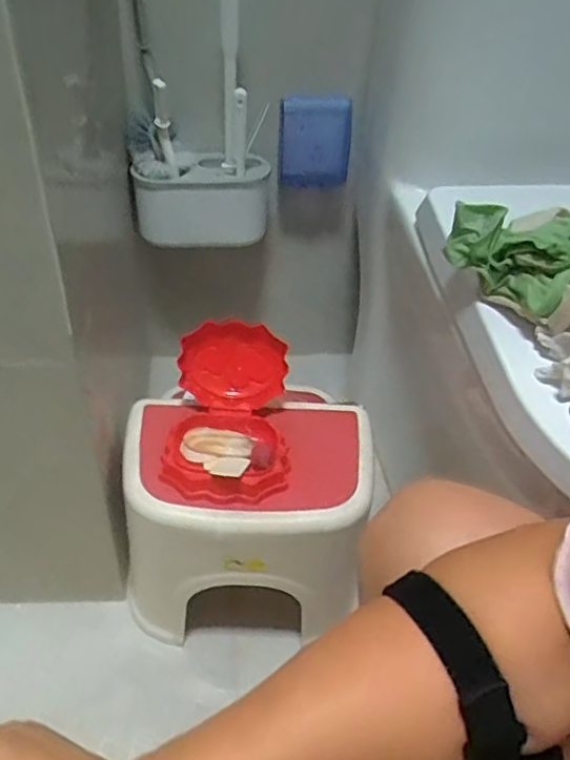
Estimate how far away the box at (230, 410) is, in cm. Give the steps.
Opposite edges: (225, 321), (225, 505)
Actual size ≈ 19.6 cm
Size in pixels = 505 − 321 = 184 px
Focal length ≈ 620 px
Distance = focal length × actual size / size in pixels = 620 × 19.6 / 184 = 66.0 cm
